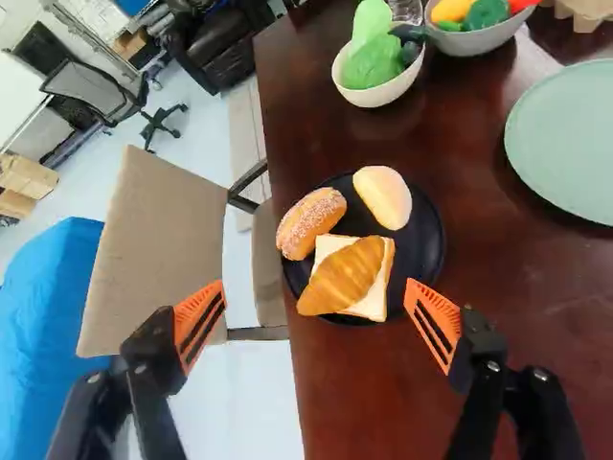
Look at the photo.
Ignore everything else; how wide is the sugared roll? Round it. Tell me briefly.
Probably around 7 centimetres.
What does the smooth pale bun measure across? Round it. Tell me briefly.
Approximately 6 centimetres.
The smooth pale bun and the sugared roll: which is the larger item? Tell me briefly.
The sugared roll, I'd say.
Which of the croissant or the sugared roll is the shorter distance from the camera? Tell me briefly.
It's the croissant.
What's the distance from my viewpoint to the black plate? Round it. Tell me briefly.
32 centimetres.
